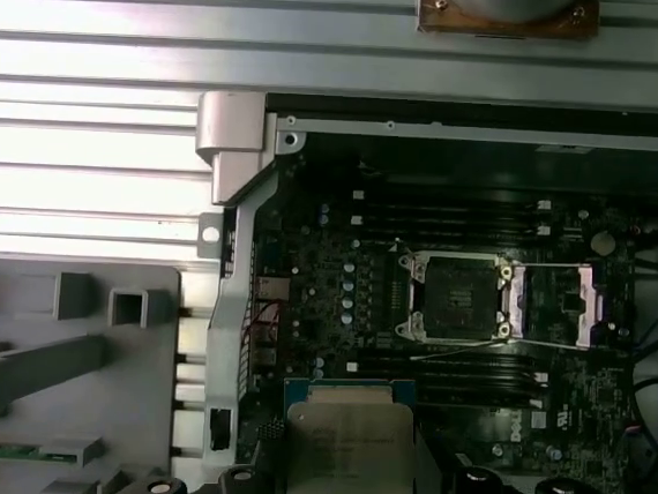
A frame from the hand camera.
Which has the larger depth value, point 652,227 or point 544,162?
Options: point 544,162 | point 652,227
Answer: point 652,227
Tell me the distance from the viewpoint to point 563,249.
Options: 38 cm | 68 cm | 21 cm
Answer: 38 cm
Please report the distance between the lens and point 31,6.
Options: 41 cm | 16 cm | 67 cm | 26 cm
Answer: 41 cm
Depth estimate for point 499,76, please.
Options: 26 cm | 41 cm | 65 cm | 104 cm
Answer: 41 cm
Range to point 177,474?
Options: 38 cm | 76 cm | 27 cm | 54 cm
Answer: 38 cm
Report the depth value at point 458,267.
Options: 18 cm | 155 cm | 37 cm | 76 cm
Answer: 37 cm
